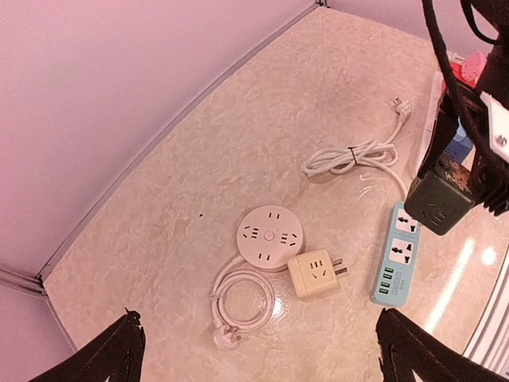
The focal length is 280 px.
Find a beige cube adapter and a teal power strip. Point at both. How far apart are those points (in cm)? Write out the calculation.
Beige cube adapter: at (313, 274), depth ≈ 35.1 cm
Teal power strip: at (391, 288), depth ≈ 34.3 cm
Offset across the image ≈ 11.6 cm
Depth offset = 35.1 − 34.3 = 0.8 cm
Total distance = √(offset across the image² + depth offset²) = √(11.6² + 0.8²) = 11.6 cm
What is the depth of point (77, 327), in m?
0.430
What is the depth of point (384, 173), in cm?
45.7
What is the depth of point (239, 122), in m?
0.575
